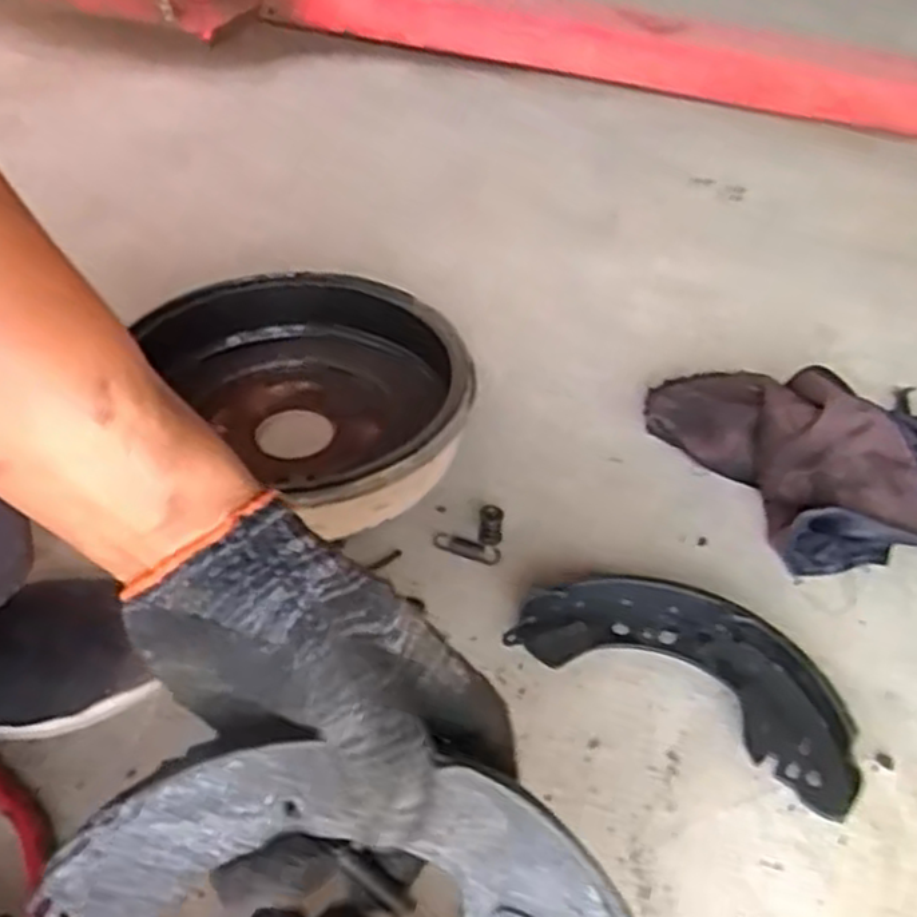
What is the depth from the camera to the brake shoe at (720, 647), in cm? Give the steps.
Edges: (524, 597), (860, 780)
Real size parallel to the image plane ≈ 22.8 cm
Apparent size = √((860 - 524)² + (780 - 597)²) = 383 px
Focal length ≈ 950 px
Distance = focal length × real size / apparent size = 950 × 22.8 / 383 = 56.6 cm
